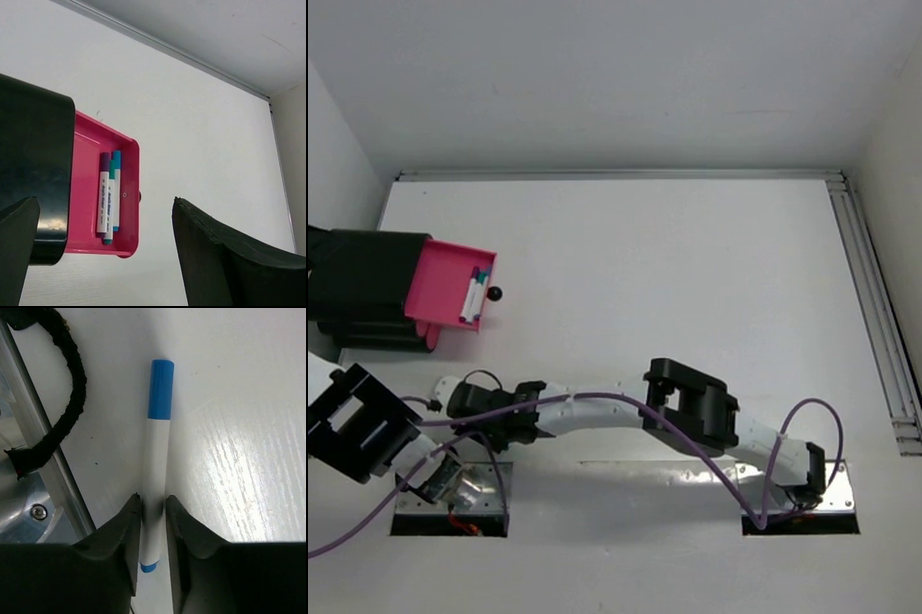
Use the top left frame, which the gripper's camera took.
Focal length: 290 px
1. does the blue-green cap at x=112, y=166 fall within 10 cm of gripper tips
no
